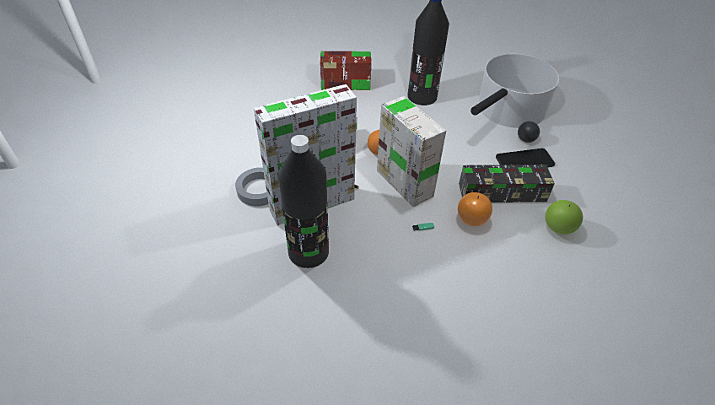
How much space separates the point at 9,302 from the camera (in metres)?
0.989

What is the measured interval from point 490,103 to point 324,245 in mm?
570

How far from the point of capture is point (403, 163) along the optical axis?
1.141m

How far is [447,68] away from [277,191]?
0.810 metres

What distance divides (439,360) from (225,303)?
16.89 inches

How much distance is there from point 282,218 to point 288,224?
15.5 cm

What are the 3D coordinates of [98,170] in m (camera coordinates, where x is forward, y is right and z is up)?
(1.248, -0.643, 0.078)

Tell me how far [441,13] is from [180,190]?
787 mm

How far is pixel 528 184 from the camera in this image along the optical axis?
3.807ft

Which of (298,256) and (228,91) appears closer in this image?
(298,256)

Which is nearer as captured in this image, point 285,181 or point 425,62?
point 285,181

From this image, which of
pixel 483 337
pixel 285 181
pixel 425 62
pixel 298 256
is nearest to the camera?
pixel 285 181

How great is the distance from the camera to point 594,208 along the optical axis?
1195mm

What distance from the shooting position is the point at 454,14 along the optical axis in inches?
72.93

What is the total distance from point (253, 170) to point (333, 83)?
1.387ft

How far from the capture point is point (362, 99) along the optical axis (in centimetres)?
147.6

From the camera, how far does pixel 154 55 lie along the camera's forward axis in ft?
5.312

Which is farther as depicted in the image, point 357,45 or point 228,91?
point 357,45

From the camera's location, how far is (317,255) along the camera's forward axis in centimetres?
103.8

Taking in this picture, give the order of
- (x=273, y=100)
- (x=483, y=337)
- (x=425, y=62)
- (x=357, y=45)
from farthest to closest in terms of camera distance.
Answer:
(x=357, y=45)
(x=273, y=100)
(x=425, y=62)
(x=483, y=337)

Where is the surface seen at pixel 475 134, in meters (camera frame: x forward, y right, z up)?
(1.377, 0.324, 0.186)

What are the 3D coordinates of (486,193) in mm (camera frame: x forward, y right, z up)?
(1179, 303, 21)

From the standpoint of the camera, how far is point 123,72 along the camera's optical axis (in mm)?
1546
